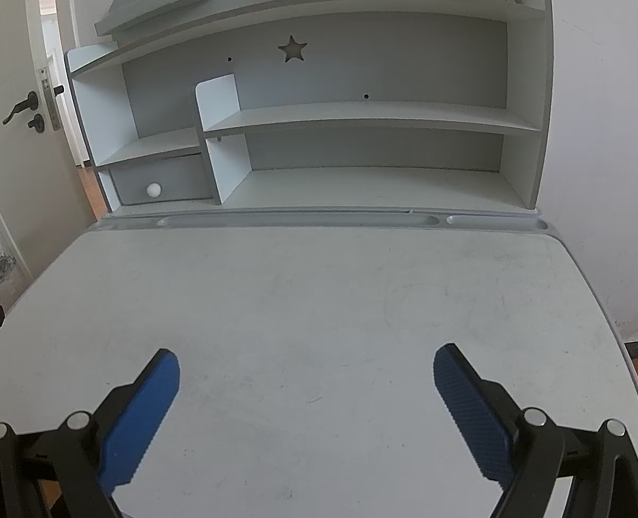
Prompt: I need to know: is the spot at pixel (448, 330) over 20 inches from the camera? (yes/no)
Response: no

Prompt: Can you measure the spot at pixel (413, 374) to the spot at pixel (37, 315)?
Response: around 18.4 inches

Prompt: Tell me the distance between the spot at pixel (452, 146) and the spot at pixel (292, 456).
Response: around 21.1 inches

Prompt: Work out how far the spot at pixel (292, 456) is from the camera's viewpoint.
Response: around 7.5 inches

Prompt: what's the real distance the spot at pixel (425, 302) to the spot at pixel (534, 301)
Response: around 4.6 inches

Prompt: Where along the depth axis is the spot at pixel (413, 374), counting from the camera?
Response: around 9.2 inches

